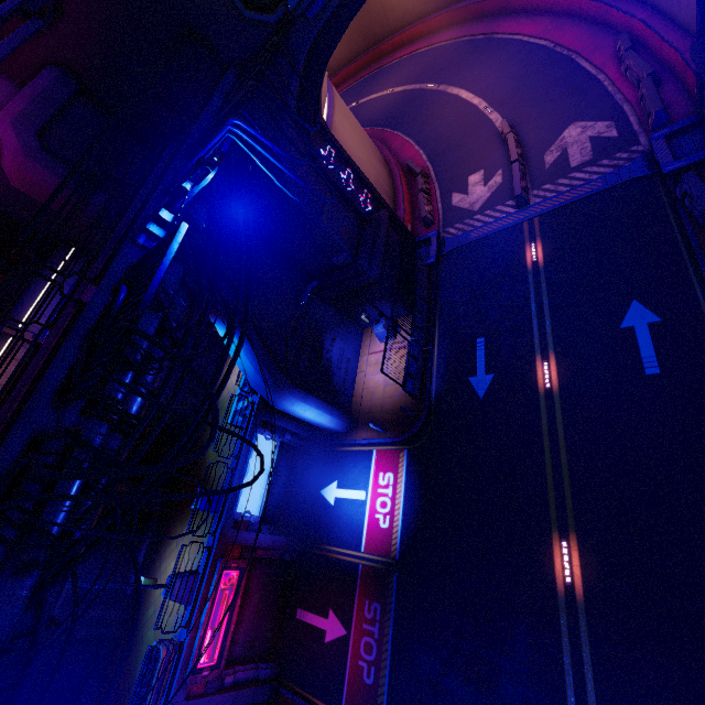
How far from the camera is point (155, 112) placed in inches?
468

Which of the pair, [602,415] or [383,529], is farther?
[383,529]

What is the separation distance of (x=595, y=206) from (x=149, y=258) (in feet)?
57.2

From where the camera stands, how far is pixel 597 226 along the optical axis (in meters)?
14.8

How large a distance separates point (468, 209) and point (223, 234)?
48.7 ft

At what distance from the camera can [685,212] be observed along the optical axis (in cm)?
1269

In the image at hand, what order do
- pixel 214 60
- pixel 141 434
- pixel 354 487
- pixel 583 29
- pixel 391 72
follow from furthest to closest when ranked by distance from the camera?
pixel 391 72 > pixel 583 29 > pixel 141 434 > pixel 354 487 > pixel 214 60

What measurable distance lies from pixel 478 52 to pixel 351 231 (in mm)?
23154

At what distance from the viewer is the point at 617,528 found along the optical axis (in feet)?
33.6

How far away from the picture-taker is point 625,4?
17641 mm

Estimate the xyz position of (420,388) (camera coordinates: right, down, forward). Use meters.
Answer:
(3.20, 1.69, 16.67)

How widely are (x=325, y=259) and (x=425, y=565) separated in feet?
44.8

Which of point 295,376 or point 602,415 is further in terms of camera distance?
point 295,376

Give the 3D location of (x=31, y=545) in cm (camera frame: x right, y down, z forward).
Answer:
(-541, 326, 594)

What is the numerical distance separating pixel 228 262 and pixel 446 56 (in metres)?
30.7

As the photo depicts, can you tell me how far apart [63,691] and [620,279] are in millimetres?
27489

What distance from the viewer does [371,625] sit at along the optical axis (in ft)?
44.1

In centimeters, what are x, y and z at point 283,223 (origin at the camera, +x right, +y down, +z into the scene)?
(-300, -564, 1537)

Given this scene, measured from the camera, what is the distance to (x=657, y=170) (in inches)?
556

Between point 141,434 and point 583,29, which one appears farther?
point 583,29

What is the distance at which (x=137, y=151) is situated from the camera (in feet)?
37.5

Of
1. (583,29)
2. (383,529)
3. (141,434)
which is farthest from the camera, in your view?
(583,29)

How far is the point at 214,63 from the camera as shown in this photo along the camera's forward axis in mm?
9789
